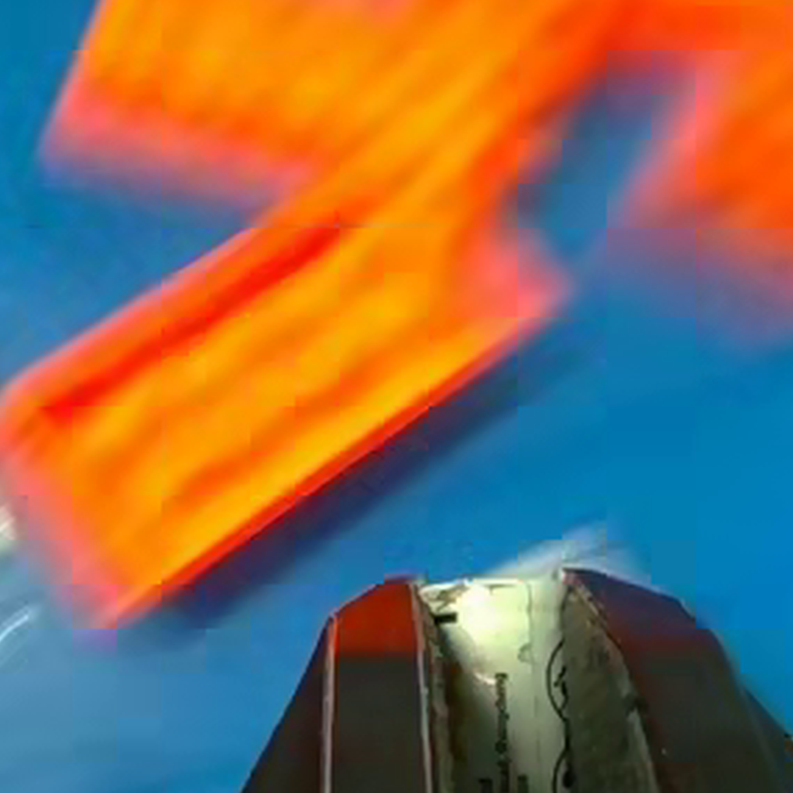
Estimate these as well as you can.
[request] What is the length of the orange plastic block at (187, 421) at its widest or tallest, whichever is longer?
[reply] 6.4 centimetres.
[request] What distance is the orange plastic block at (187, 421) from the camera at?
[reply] 12.9 centimetres.
